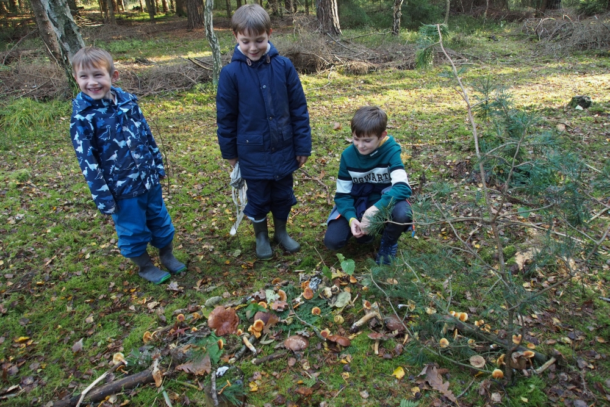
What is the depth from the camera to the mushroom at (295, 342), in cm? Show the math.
Edge pixels: (284, 344), (309, 341)
Physical span across the line of sight ≈ 19.2 cm
Span in pixels = √((309 − 284)² + (344 − 341)²) = 25 px
Focal length ≈ 370 px
Depth = focal length × physical span / span in pixels = 370 × 19.2 / 25 = 284.2 cm
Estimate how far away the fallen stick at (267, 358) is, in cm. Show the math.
Edge pixels: (252, 363), (288, 352)
Physical span across the line of sight ≈ 27.8 cm
Span in pixels = √((288 − 252)² + (363 − 352)²) = 38 px
Depth = focal length × physical span / span in pixels = 370 × 27.8 / 38 = 270.7 cm
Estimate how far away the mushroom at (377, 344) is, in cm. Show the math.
Edge pixels: (377, 332), (377, 355)
Physical span across the line of sight ≈ 17.2 cm
Span in pixels = 355 − 332 = 23 px
Depth = focal length × physical span / span in pixels = 370 × 17.2 / 23 = 276.7 cm
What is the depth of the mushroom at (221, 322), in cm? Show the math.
Edge pixels: (207, 321), (239, 321)
Physical span across the line of sight ≈ 24.9 cm
Span in pixels = 239 − 207 = 32 px
Depth = focal length × physical span / span in pixels = 370 × 24.9 / 32 = 287.9 cm
